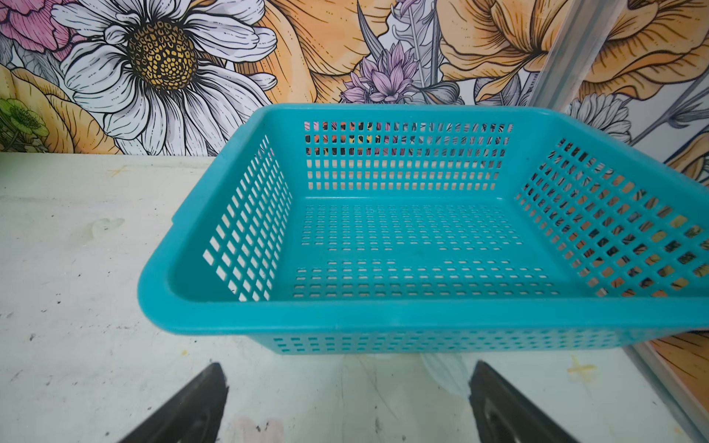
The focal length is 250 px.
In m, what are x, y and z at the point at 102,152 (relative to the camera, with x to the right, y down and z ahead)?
(-0.447, -0.141, 0.452)

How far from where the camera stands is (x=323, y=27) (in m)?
0.336

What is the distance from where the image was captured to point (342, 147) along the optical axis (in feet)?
1.002

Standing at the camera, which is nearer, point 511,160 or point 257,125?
point 257,125

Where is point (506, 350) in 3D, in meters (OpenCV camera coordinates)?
(0.122, 0.084, 0.191)

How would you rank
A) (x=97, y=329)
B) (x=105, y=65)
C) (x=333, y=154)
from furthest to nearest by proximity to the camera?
(x=105, y=65) > (x=333, y=154) > (x=97, y=329)

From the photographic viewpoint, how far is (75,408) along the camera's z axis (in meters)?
0.166

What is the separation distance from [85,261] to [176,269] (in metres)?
0.233

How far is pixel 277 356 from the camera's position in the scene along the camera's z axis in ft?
0.634

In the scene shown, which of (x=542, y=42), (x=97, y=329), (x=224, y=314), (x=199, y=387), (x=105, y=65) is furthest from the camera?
(x=105, y=65)

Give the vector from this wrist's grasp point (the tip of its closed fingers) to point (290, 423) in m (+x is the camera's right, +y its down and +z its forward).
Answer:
(-0.036, 0.066, 0.069)

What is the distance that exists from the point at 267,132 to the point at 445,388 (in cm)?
27.3

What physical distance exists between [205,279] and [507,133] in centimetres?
34.4

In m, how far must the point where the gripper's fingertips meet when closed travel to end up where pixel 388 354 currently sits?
0.113

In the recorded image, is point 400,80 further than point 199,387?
Yes

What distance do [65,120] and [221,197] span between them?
19.30 inches

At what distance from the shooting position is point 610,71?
0.299 meters

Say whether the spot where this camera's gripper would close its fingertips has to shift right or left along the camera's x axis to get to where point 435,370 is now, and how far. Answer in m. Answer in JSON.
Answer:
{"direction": "right", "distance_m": 0.068}

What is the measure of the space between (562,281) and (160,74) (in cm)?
57.9

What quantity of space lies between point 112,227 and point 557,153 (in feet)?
1.685

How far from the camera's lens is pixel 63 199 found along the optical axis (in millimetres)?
328

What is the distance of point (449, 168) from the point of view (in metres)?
0.320

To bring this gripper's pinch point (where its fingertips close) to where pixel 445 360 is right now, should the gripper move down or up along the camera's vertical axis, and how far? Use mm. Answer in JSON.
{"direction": "down", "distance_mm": 42}

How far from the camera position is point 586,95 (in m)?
0.328

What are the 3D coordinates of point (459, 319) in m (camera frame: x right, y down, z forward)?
(0.045, 0.032, 0.100)

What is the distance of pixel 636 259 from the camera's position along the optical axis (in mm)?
197

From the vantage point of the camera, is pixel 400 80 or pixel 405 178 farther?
pixel 400 80
